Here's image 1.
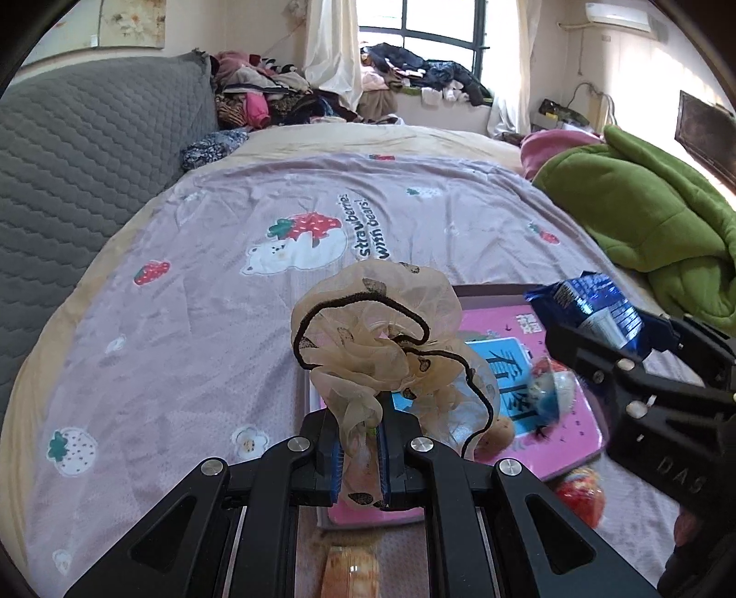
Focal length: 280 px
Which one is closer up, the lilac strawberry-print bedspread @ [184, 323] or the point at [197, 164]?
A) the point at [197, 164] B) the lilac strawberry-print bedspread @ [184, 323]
B
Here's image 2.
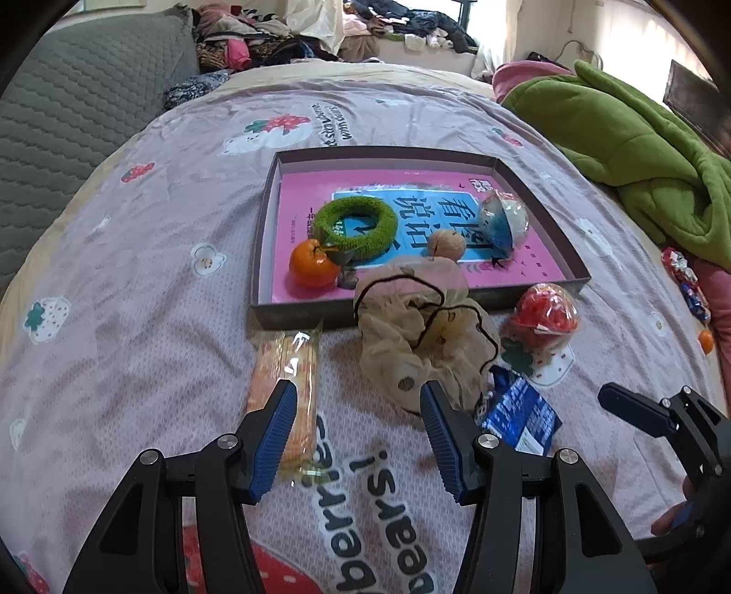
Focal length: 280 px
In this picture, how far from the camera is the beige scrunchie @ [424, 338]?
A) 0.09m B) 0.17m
B
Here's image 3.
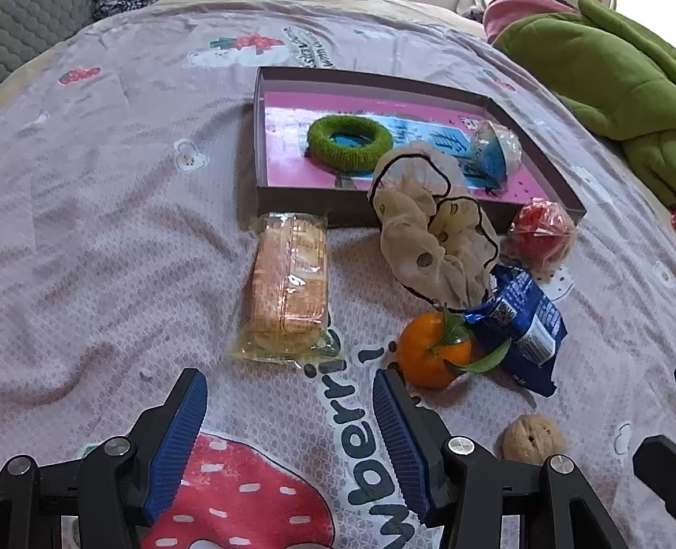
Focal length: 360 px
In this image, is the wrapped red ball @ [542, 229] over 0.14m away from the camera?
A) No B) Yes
B
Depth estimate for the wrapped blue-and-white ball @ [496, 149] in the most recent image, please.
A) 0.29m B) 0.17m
A
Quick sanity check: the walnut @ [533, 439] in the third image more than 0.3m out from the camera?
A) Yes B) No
B
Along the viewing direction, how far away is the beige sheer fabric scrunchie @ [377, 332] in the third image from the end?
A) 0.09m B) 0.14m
A
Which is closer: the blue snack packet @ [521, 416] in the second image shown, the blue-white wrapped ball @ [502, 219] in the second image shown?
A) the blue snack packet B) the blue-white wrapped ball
A
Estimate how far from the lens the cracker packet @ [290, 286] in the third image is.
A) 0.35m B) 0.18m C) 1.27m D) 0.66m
B
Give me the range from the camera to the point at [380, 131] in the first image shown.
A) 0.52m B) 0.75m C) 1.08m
C
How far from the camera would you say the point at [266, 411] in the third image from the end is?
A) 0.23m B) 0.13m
A
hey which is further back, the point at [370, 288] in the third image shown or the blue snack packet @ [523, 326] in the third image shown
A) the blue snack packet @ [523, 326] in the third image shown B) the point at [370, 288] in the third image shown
B
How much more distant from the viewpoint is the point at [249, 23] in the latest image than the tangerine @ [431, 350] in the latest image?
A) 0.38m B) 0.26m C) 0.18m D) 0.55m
A
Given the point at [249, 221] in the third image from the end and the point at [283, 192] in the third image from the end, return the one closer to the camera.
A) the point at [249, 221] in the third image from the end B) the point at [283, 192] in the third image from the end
A
